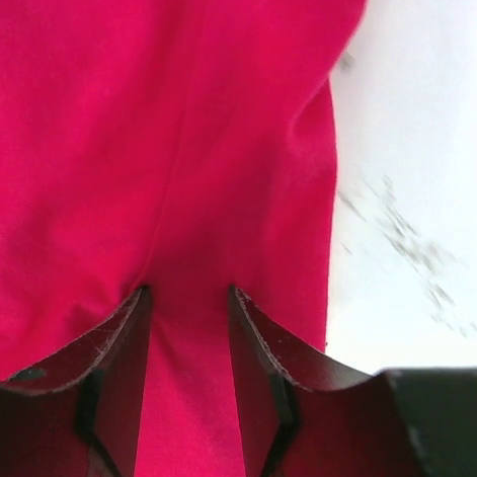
**Under 40 millimetres from my fingertips to the red cloth @ x=76, y=149?
A. No
B. Yes**
A

